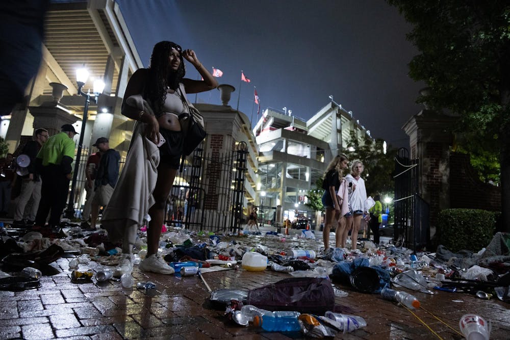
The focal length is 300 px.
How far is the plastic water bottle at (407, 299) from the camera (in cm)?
250.6
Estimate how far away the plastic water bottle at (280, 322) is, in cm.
171.8
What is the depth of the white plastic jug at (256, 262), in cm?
388.3
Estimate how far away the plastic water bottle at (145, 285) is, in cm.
241.4
